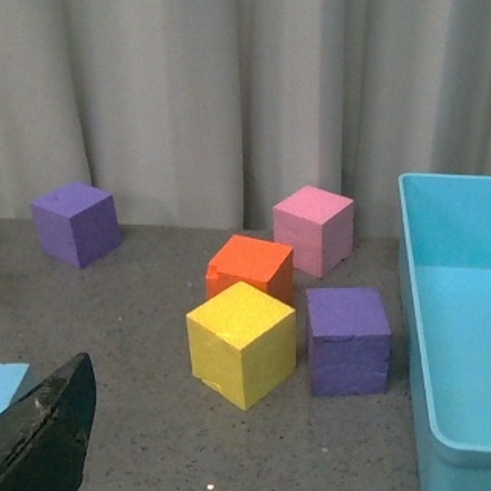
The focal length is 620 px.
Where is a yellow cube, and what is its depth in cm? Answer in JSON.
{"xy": [242, 332], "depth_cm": 44.8}
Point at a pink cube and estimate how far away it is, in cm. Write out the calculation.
Position in the image: (313, 220)
Endpoints: (312, 188), (312, 274)
Apparent span = 274 - 188 = 86 px
Actual span ~ 9.1 cm
Distance from the camera = focal length * actual span / apparent span = 620 * 9.1 / 86 = 65.6 cm
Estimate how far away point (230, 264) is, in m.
0.526
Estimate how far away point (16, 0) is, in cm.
58.3
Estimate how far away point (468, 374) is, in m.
0.497
